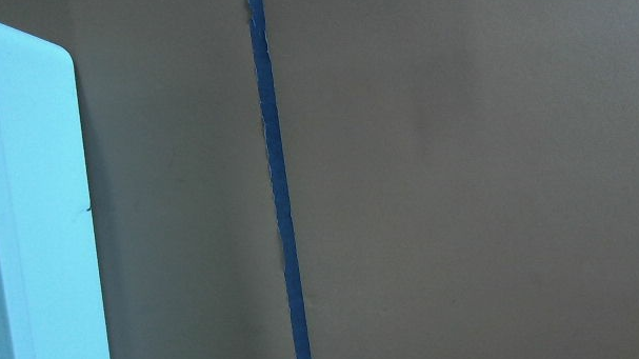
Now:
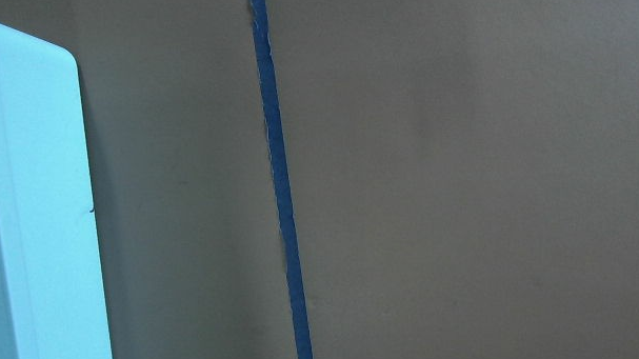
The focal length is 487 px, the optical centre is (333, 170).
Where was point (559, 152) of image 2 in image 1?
[558, 149]
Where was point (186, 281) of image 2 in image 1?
[184, 280]
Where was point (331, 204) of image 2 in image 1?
[328, 203]
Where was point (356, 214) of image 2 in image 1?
[354, 212]
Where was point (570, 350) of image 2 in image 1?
[569, 348]
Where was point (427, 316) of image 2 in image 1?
[426, 314]
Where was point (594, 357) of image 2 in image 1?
[593, 355]
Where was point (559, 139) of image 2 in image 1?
[558, 137]
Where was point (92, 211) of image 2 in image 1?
[88, 209]
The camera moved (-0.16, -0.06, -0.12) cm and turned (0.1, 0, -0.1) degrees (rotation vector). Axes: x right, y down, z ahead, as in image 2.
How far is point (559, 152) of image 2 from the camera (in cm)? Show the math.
Same point in image 1: (558, 149)
Lens distortion: small
With the camera's turn undone = (558, 149) rotated by (-0.1, 0, 0.1) degrees = (558, 150)
Parallax in y = 150 − 152 = -2 px, too small to triangulate
Depth by eye ≈ 31.0 cm
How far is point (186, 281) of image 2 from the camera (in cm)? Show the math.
Same point in image 1: (184, 280)
Lens distortion: small
With the camera's turn undone = (184, 280) rotated by (-0.1, 0, 0.1) degrees = (184, 281)
Parallax in x = 184 − 186 = -2 px, too small to triangulate
Depth by eye ≈ 32.0 cm
